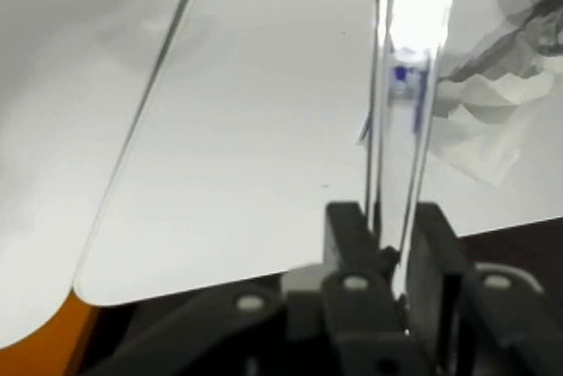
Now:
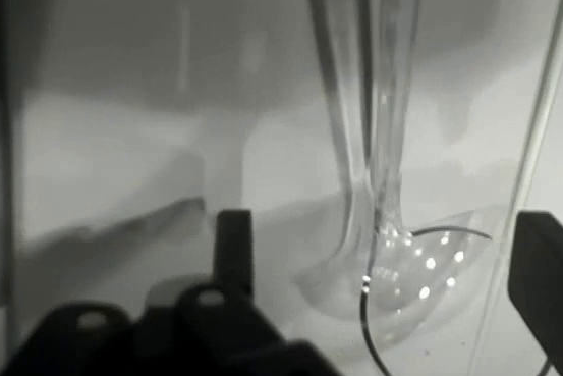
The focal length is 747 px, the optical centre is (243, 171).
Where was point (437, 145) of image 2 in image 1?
[99, 74]
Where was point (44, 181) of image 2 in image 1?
out of view
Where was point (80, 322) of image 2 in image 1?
on the gripper
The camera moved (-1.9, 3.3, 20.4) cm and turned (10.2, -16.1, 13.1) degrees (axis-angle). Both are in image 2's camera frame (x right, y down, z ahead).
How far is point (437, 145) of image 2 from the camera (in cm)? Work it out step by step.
In image 1: (99, 74)
Lens distortion: small
With the camera's turn undone = (99, 74) rotated by (-10.2, 16.1, -13.1) degrees = (307, 218)
Shift in x = 307 - 437 = -130 px
Pixels from centre = 307 - 243 = 64 px
Depth = (focal length · move right - pixels from centre · move ahead) / shift = (747 · (-1.9) - 64 · 20.4) / (-130) = (-1419.3 - 1305.6) / (-130) = -2724.9 / (-130) = 21.0 cm
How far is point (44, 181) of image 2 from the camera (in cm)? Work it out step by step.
In image 1: out of view, so can't triangulate
Depth by eye ≈ 15.0 cm
